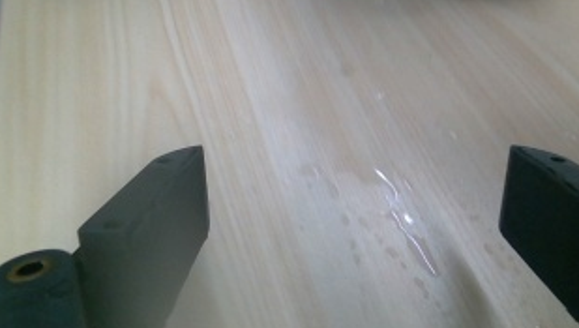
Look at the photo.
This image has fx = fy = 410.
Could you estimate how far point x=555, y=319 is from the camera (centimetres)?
11.2
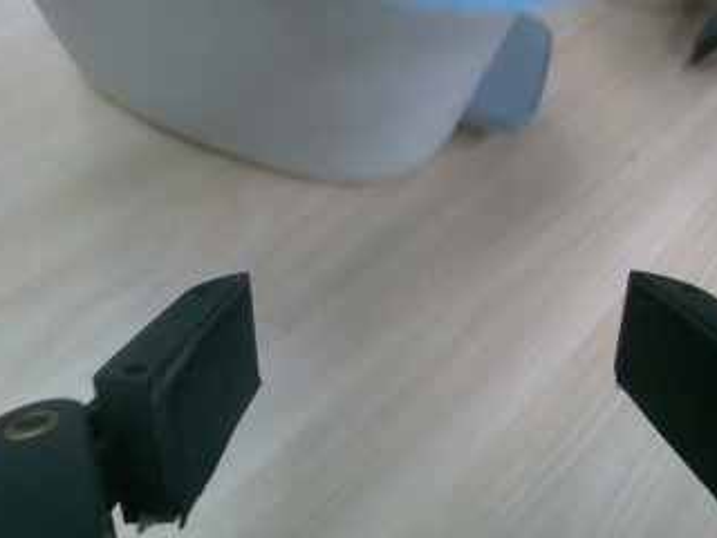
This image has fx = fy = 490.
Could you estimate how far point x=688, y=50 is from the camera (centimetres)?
28.2
